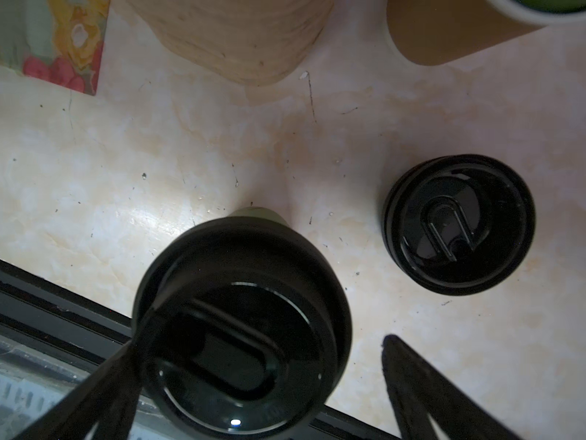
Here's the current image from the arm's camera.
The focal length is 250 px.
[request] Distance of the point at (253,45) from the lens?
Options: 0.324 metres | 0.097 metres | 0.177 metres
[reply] 0.097 metres
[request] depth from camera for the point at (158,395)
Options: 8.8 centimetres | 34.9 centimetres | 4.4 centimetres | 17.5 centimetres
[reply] 8.8 centimetres
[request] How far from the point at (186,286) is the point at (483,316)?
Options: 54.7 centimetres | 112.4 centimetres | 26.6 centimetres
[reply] 26.6 centimetres
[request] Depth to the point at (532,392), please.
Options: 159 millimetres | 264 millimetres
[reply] 264 millimetres
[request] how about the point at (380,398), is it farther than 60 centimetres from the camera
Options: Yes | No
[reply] No
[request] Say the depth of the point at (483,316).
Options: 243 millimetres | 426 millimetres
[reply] 243 millimetres
